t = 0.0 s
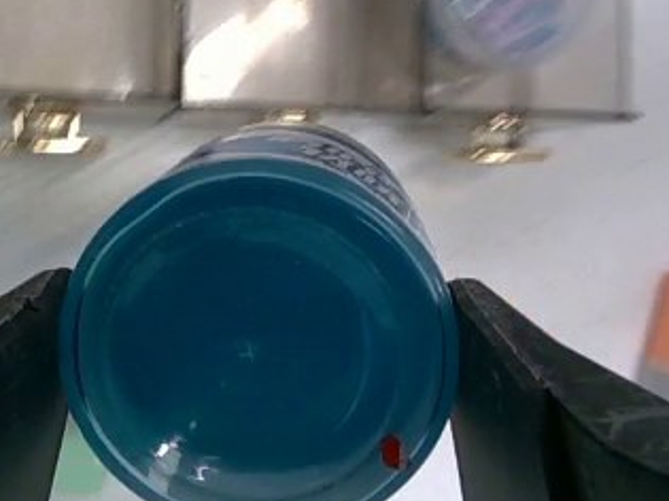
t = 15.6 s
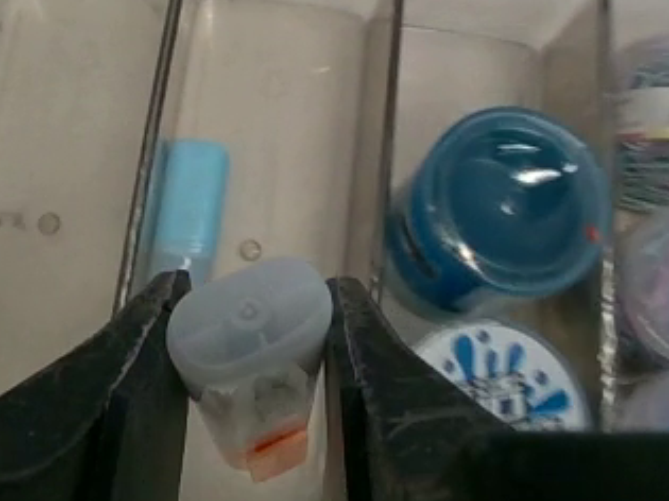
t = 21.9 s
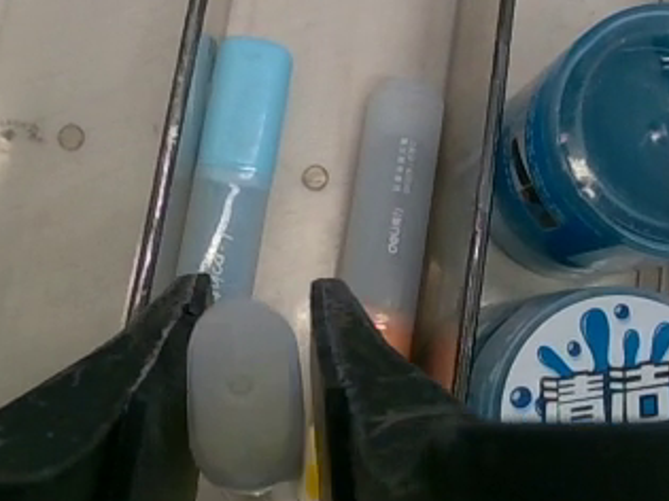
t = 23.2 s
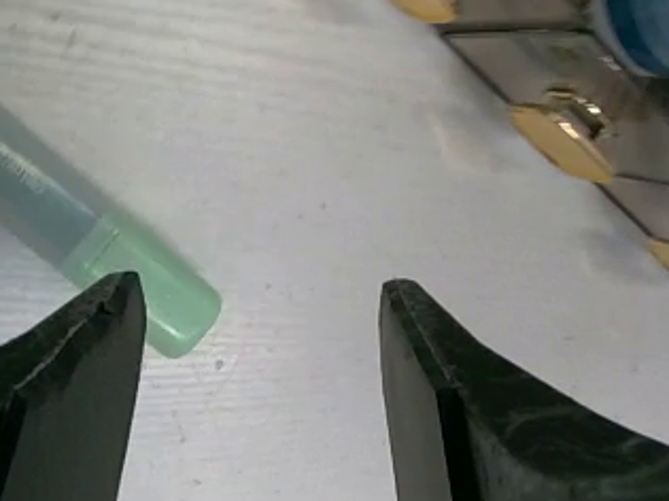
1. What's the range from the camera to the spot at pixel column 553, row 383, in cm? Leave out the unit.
32.8
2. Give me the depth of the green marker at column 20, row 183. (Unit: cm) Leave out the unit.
20.7
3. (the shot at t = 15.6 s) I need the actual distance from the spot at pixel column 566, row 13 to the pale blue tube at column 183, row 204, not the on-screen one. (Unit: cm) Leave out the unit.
17.1
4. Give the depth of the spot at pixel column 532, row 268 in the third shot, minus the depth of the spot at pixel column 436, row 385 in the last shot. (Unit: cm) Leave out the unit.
16.8
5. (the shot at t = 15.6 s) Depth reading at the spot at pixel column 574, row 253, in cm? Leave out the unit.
27.3
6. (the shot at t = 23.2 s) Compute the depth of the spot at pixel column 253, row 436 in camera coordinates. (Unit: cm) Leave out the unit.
27.1
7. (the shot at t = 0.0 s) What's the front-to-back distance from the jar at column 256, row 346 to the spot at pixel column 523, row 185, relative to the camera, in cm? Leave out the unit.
24.2
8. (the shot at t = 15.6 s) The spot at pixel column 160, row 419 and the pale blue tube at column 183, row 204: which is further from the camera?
pale blue tube at column 183, row 204
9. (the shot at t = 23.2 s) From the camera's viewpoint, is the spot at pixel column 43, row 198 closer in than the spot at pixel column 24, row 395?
Nope.
